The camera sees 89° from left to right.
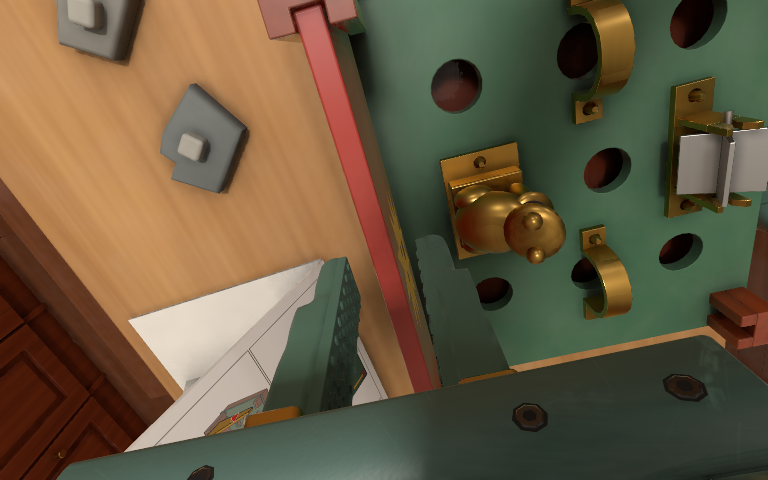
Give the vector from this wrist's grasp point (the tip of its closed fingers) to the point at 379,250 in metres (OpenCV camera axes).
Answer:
(-0.003, -0.007, 0.012)

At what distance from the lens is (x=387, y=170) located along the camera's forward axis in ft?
0.818

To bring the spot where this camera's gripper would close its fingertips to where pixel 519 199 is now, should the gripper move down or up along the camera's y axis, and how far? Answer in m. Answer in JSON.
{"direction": "up", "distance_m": 0.034}

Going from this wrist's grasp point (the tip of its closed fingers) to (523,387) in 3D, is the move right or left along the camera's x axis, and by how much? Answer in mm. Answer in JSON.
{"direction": "right", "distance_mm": 20}

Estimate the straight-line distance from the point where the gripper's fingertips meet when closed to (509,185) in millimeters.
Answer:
122

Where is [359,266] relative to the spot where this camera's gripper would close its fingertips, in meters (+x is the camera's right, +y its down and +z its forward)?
(-0.022, 0.012, 0.185)

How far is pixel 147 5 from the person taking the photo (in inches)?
9.89

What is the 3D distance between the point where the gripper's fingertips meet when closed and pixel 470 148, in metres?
0.126

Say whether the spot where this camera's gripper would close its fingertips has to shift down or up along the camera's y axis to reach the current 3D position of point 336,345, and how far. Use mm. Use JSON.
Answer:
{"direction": "down", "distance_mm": 18}

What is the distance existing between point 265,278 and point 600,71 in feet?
0.920

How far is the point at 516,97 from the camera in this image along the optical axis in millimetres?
231

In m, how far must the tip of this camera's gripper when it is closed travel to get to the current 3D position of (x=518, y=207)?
0.091

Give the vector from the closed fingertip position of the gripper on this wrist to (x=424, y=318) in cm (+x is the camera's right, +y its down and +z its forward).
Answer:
(2.8, 4.6, 13.3)

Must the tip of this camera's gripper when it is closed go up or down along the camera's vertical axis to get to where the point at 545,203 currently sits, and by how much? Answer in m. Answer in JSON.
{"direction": "up", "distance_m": 0.031}

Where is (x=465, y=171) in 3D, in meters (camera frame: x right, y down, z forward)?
(0.051, -0.043, 0.245)

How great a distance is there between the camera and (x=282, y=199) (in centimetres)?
31.0

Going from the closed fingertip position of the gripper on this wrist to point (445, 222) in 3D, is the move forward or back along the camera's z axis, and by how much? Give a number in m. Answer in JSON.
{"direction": "forward", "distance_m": 0.113}

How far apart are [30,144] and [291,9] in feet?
0.932

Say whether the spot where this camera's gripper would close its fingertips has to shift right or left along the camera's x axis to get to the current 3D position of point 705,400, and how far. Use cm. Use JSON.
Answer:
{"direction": "right", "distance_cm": 4.0}

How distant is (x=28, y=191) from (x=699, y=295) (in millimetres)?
522
